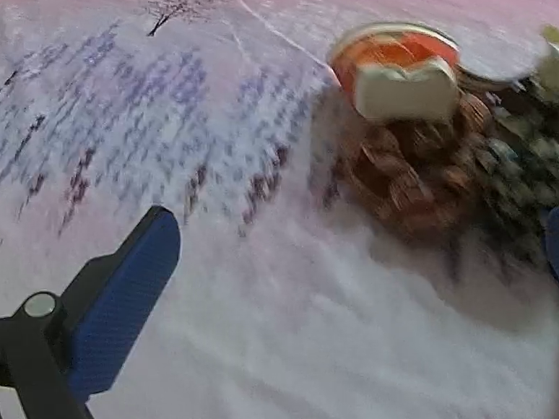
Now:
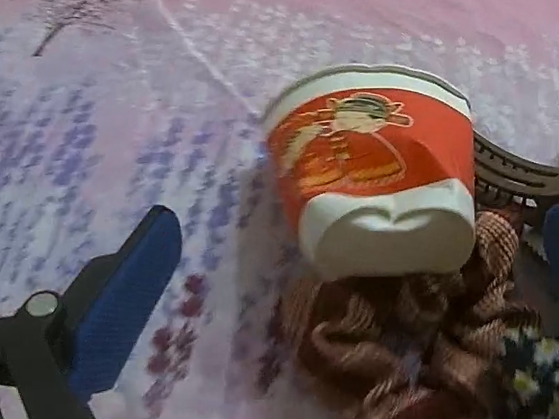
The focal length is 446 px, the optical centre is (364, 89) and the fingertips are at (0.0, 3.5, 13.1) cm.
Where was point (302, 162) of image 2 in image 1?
[354, 60]
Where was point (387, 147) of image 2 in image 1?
[405, 49]
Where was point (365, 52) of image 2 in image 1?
[391, 21]
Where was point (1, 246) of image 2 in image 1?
[133, 141]
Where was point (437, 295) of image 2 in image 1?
[437, 135]
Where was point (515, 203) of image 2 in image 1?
[486, 95]
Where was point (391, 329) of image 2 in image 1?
[410, 158]
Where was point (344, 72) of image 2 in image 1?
[377, 24]
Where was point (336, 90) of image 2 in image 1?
[374, 33]
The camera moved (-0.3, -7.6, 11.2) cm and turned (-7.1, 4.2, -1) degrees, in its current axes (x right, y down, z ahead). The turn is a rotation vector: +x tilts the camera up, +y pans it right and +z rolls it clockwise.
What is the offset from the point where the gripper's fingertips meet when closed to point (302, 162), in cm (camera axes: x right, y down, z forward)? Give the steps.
Match in image 1: (354, 60)
Lens distortion: small
Without the rotation = (354, 60) rotated by (7.1, -4.2, 1) degrees = (322, 3)
Parallax in y = 3 − 162 = -159 px
Pixels from centre = 3 − 89 = -86 px
Depth = (focal length × move down − pixels from centre × move ahead) ÷ parallax = (446 × (-7.6) − (-86) × 11.2) ÷ (-159) = (-3389.6 − (-963.2)) ÷ (-159) = -2426.4 ÷ (-159) = 15.3 cm
Right of the camera = (x − centre x) × depth ÷ focal length = (302 − 364) × 15.3 ÷ 446 = -2.1 cm
Down from the camera = (y − centre y) × depth ÷ focal length = (162 − 89) × 15.3 ÷ 446 = 2.5 cm
Offset = (right, down, depth) − fingertips = (-2.1, 2.5, 15.3) − (0.0, 3.5, 13.1) = (-2.1, -1.0, 2.2) cm
Between the fingers? no
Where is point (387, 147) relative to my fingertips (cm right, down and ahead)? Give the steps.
Match in image 1: (405, 49)
Lens distortion: small
Without the rotation = (405, 49) rotated by (7.1, -4.2, 1) degrees = (374, -7)
Parallax in y = -7 − 147 = -154 px
Pixels from centre = -7 − 89 = -96 px
Depth = (focal length × move down − pixels from centre × move ahead) ÷ parallax = (446 × (-7.6) − (-96) × 11.2) ÷ (-154) = (-3389.6 − (-1075.2)) ÷ (-154) = -2314.4 ÷ (-154) = 15.0 cm
Right of the camera = (x − centre x) × depth ÷ focal length = (387 − 364) × 15.0 ÷ 446 = 0.8 cm
Down from the camera = (y − centre y) × depth ÷ focal length = (147 − 89) × 15.0 ÷ 446 = 2.0 cm
Offset = (right, down, depth) − fingertips = (0.8, 2.0, 15.0) − (0.0, 3.5, 13.1) = (0.8, -1.5, 1.9) cm
Between the fingers? no
